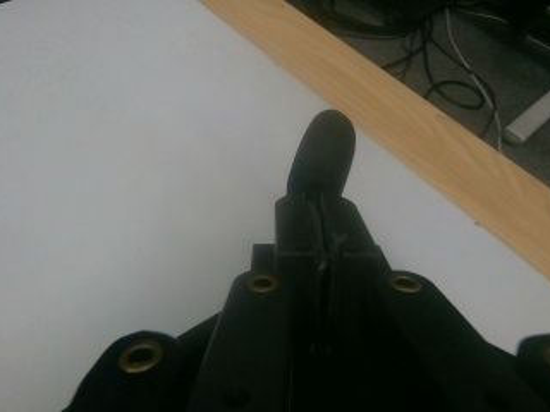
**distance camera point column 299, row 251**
Roughly 8.0 cm.

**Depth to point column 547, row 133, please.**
Roughly 122.0 cm.

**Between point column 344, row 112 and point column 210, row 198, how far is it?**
Roughly 15.3 cm.

